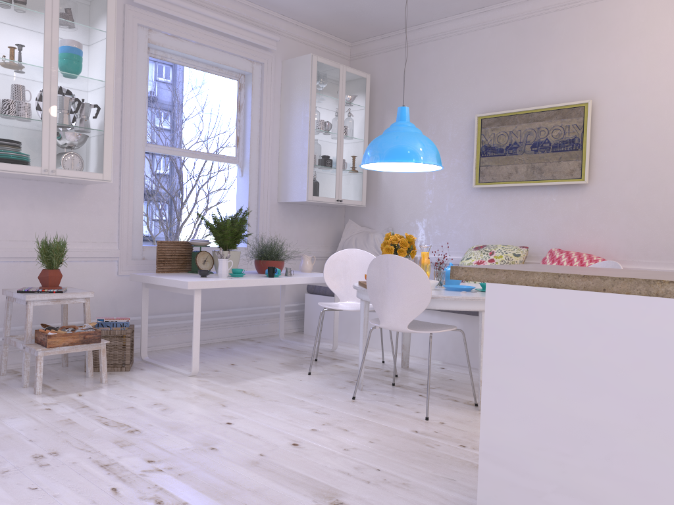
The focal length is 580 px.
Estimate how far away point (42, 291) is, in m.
3.52
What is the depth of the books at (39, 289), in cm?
352.5
